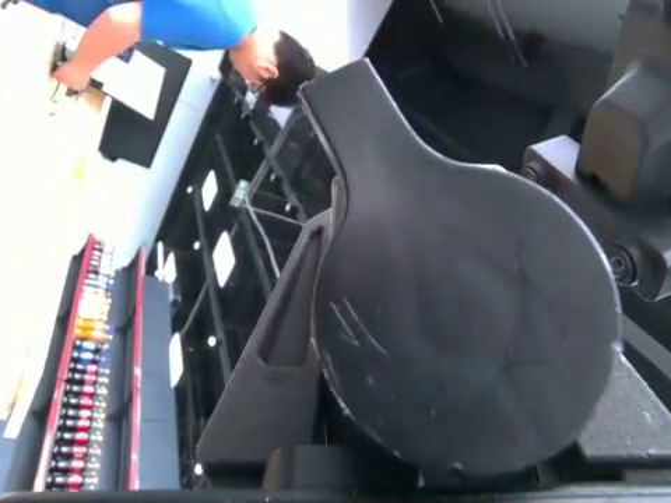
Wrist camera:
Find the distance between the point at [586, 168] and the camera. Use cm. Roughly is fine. It's about 20 centimeters away.
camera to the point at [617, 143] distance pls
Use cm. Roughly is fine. I'd say 18 centimeters.
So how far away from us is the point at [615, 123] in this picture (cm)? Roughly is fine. I'd estimate 18 centimeters.
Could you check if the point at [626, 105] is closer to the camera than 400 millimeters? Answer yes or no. yes
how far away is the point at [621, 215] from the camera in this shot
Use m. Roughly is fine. It's about 0.18 meters away.
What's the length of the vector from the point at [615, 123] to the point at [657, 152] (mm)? Roughly 21 millimeters.
